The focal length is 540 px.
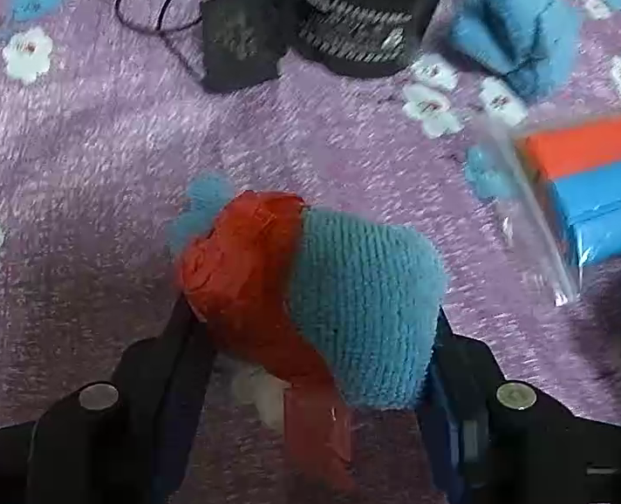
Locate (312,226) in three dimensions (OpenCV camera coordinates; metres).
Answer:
(0.000, -0.005, 0.099)

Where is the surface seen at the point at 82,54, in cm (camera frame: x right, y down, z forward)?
(-8.1, -6.7, 16.8)

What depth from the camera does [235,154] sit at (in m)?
0.159

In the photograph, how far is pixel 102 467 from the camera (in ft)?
0.237

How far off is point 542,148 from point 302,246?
4.09 inches

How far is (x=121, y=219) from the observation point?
14.5 cm

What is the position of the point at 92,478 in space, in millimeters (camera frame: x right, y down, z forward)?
(-30, 33, 68)

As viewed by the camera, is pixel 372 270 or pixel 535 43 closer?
pixel 372 270

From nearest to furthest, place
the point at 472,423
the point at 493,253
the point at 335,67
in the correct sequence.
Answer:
the point at 472,423 < the point at 493,253 < the point at 335,67

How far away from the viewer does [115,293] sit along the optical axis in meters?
0.136

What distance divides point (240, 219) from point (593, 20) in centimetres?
23.5

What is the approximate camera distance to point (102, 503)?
65 millimetres

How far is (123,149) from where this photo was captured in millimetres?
154

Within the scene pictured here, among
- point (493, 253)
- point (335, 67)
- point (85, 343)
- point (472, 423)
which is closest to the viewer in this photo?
point (472, 423)

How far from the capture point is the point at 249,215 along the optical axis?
0.337 ft

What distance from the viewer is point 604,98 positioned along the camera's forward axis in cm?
20.4

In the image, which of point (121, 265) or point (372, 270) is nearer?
point (372, 270)

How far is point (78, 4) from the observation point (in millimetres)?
180

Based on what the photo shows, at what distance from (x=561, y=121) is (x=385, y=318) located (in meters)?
0.146

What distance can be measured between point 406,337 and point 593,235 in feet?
0.287

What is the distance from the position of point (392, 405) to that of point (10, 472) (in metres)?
0.065

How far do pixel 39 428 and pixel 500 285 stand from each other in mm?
127

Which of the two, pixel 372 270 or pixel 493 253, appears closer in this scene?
pixel 372 270
